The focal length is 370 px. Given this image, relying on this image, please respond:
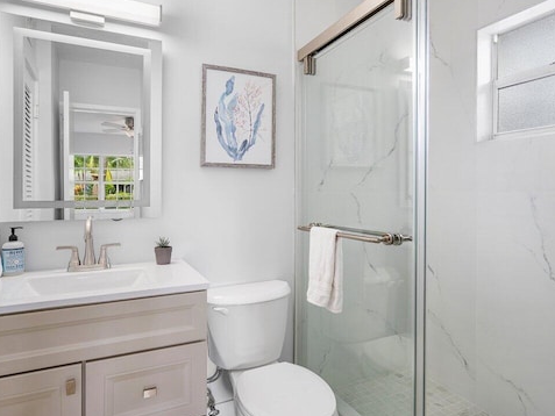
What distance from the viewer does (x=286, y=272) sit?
2098mm

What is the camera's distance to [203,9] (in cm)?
180

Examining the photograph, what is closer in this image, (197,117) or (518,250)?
(518,250)

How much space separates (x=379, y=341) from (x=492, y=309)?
440 millimetres

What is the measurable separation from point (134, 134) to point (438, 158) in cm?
126

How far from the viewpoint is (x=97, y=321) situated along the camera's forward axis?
1203 mm

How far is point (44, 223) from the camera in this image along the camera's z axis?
153 cm

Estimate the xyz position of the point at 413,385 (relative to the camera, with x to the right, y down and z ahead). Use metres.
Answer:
(0.49, 0.63, 1.39)

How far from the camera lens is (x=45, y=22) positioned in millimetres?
1482

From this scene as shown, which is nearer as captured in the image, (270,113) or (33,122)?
(33,122)

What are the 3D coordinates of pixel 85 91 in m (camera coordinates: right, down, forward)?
(-0.83, -0.51, 1.57)

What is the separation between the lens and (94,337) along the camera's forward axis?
1.20 meters

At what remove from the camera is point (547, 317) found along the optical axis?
1.36 meters

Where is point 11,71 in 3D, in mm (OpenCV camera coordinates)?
(-1061, -544, 1435)

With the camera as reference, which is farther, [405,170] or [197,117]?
[197,117]

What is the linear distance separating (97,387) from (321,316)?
1.09 meters

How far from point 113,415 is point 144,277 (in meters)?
0.48

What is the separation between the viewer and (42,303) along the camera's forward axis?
1115 mm

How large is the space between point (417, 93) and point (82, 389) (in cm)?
150

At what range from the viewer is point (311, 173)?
2.00 metres

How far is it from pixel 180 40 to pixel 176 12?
0.43 ft
